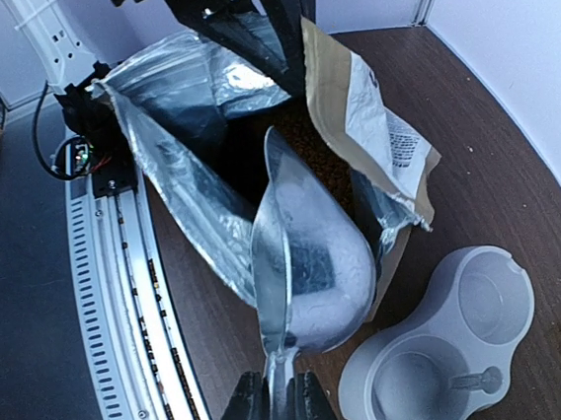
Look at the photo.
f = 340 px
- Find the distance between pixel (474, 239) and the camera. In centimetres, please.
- about 44 cm
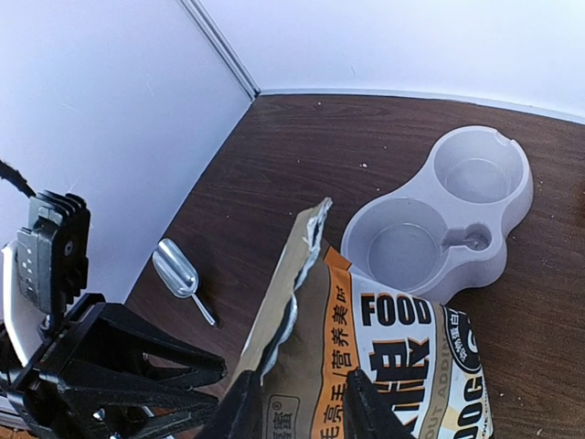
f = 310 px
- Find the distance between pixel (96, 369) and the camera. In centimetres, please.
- about 12 cm
